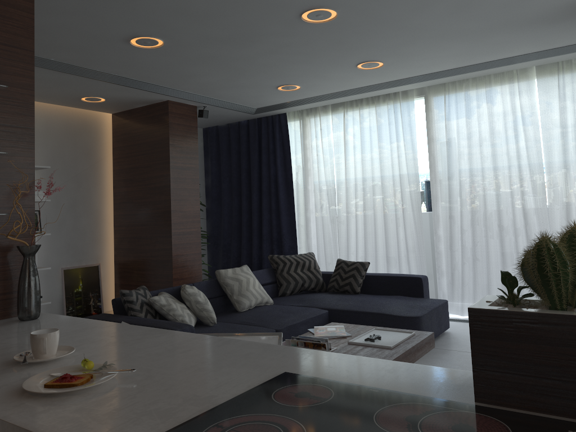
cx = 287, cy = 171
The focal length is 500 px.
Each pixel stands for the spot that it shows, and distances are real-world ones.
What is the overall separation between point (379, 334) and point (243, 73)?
2686mm

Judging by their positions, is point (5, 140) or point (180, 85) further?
point (180, 85)

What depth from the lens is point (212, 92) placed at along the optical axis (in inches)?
214

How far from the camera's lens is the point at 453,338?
449cm

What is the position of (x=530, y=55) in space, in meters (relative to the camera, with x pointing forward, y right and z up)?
(4.61, 2.25, 1.07)

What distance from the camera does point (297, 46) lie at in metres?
4.08

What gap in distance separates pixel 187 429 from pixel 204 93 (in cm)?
470

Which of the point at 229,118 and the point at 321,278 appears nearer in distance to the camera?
the point at 321,278

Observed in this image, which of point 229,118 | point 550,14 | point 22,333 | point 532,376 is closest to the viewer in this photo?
point 532,376

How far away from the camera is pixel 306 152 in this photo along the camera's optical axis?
21.7 feet

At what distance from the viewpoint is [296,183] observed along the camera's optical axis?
6704 mm

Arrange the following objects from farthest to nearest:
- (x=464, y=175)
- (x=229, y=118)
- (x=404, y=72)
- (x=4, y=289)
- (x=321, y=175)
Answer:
1. (x=229, y=118)
2. (x=321, y=175)
3. (x=464, y=175)
4. (x=404, y=72)
5. (x=4, y=289)

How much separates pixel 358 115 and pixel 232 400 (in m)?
5.33

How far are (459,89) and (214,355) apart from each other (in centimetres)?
469

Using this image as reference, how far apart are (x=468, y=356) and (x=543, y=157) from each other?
2343 millimetres

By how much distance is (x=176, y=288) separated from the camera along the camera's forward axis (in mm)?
4305

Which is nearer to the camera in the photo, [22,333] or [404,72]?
[22,333]

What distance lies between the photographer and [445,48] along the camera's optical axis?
4.28 meters

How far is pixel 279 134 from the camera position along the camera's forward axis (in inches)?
268

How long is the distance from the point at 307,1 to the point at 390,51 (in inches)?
52.2

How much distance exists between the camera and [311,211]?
258 inches

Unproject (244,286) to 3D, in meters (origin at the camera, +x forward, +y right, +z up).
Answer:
(4.66, -0.40, -1.07)

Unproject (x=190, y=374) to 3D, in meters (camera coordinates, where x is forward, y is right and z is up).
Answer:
(1.37, -0.27, -0.56)
